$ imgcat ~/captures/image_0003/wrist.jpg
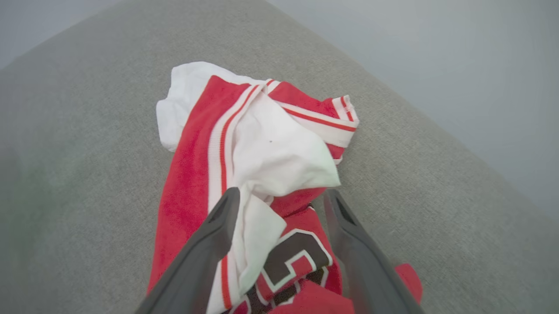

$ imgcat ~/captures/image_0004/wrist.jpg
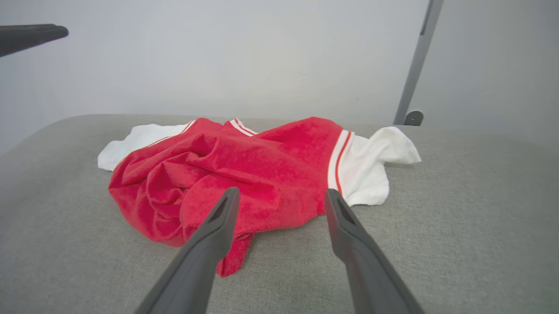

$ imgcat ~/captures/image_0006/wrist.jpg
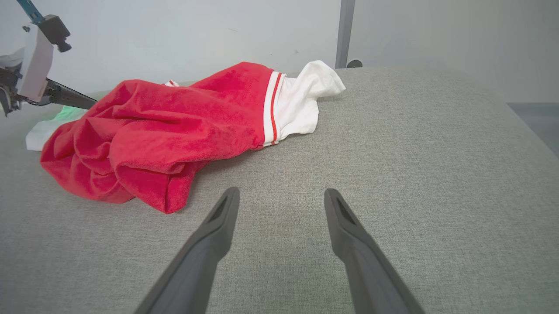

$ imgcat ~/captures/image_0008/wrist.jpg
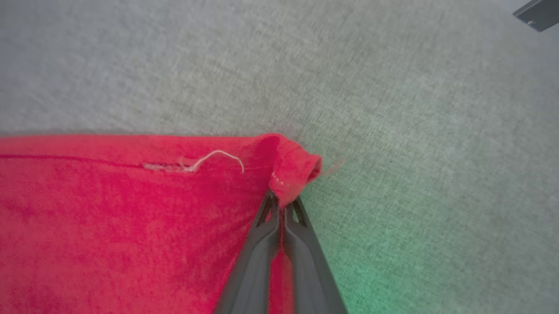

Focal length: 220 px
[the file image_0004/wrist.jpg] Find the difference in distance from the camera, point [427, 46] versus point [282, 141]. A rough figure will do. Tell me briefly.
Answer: About 14 centimetres further away.
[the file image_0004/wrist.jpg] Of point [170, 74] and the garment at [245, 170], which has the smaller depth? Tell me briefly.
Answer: Going with the garment at [245, 170].
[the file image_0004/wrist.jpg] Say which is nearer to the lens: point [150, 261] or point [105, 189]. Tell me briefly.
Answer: It looks like point [150, 261] is nearer.
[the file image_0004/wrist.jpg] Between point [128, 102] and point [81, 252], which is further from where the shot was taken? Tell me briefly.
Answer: Probably point [128, 102].
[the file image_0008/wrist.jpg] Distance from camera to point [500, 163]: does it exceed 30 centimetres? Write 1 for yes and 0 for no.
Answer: 0
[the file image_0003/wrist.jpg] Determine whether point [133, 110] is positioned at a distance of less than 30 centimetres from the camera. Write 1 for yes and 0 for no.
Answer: 1
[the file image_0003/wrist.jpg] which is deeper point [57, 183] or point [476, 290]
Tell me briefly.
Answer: I think point [57, 183].
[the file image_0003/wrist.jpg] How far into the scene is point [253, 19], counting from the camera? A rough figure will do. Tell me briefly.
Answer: Close to 33 centimetres.
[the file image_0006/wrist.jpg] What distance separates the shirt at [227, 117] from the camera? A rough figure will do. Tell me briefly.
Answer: 24 centimetres, roughly.
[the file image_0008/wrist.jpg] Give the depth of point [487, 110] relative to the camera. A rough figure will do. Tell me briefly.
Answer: It's 13 centimetres away.
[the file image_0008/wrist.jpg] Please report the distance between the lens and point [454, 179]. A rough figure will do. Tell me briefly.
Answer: I'd estimate 12 centimetres.
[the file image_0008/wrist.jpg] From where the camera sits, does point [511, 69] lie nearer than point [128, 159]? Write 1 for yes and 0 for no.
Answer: 0
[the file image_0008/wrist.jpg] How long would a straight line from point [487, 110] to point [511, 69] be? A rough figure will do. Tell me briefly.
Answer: Around 4 centimetres, point to point.
